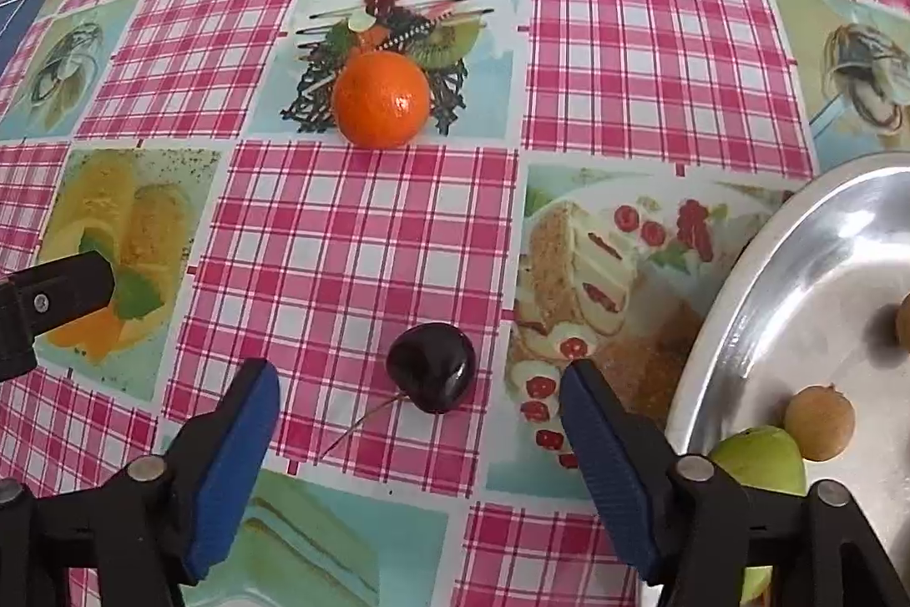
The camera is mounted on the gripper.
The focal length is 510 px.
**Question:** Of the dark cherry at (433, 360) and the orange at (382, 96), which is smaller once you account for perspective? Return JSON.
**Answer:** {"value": "dark cherry"}

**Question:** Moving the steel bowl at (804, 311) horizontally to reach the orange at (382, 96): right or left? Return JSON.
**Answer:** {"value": "left"}

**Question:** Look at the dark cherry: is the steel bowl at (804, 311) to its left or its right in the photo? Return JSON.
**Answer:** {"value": "right"}

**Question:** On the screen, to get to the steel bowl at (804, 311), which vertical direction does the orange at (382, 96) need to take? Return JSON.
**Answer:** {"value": "down"}

